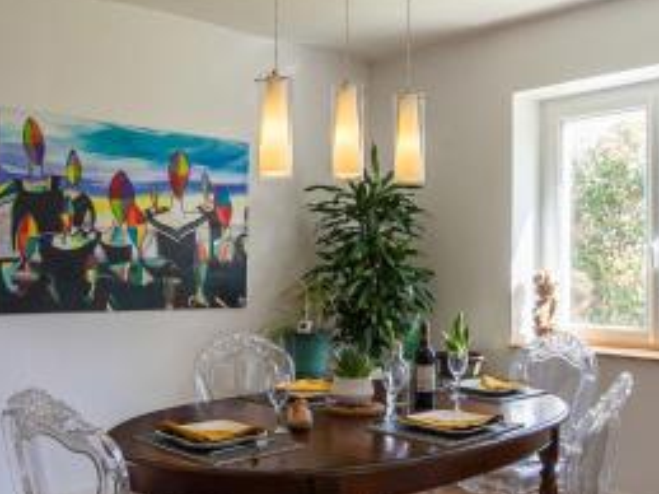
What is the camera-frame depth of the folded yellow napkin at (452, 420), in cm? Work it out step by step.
Edge pixels: (399, 420), (494, 420)
Actual span across the view ≈ 29.1 cm
Span in the image = 494 − 399 = 95 px
Focal length ≈ 750 px
Depth = focal length × actual span ÷ span in the image = 750 × 29.1 ÷ 95 = 229.7 cm
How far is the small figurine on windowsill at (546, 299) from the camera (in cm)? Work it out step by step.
Edge pixels: (546, 270), (544, 336)
Actual span across the view ≈ 38.1 cm
Span in the image = √((546 − 544)² + (336 − 270)²) = 66 px
Depth = focal length × actual span ÷ span in the image = 750 × 38.1 ÷ 66 = 433.0 cm
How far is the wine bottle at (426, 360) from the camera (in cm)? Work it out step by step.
Edge pixels: (425, 321), (424, 410)
Actual span across the view ≈ 30.7 cm
Span in the image = √((425 − 424)² + (410 − 321)²) = 89 px
Depth = focal length × actual span ÷ span in the image = 750 × 30.7 ÷ 89 = 258.7 cm
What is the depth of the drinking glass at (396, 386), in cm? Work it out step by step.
Edge pixels: (395, 341), (399, 415)
Actual span across the view ≈ 25.2 cm
Span in the image = √((399 − 395)² + (415 − 341)²) = 74 px
Depth = focal length × actual span ÷ span in the image = 750 × 25.2 ÷ 74 = 255.4 cm
